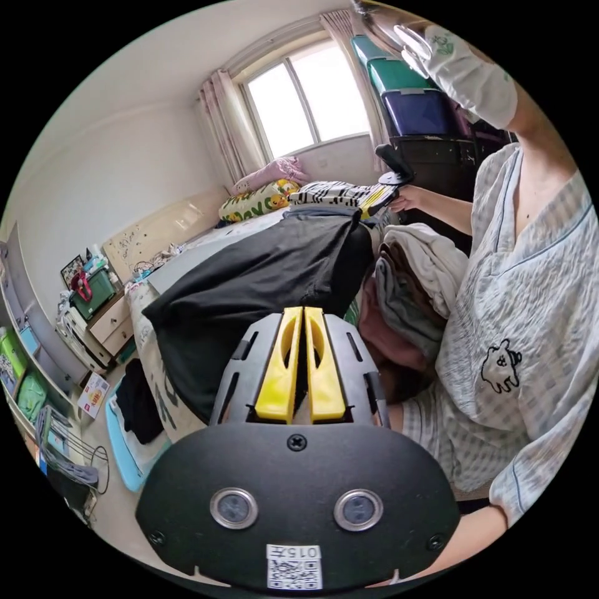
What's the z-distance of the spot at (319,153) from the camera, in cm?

211.1

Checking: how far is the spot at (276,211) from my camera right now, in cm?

202.2

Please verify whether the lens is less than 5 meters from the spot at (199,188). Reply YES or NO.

YES

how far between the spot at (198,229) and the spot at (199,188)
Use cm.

94.9

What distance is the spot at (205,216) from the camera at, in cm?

301.7

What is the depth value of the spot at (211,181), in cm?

296.8

